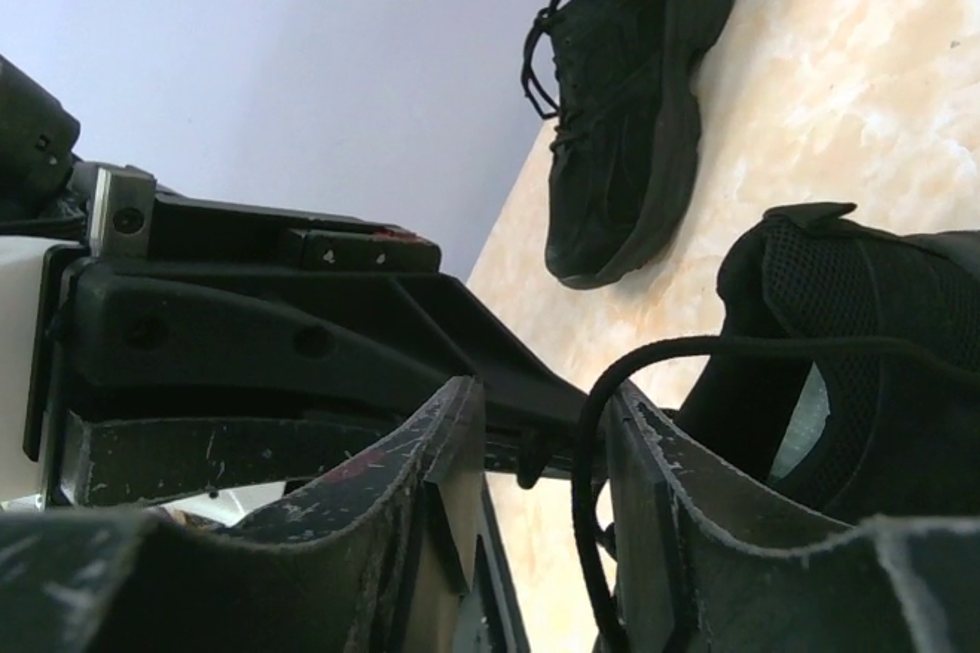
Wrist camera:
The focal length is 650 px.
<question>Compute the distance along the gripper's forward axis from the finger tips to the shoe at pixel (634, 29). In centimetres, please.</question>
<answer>The along-axis distance from the fingertips to the shoe at pixel (634, 29) works out to 31.5 cm.</answer>
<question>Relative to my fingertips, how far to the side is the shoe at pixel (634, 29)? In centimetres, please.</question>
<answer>The left-right offset of the shoe at pixel (634, 29) with respect to the end effector is 5.3 cm right.</answer>
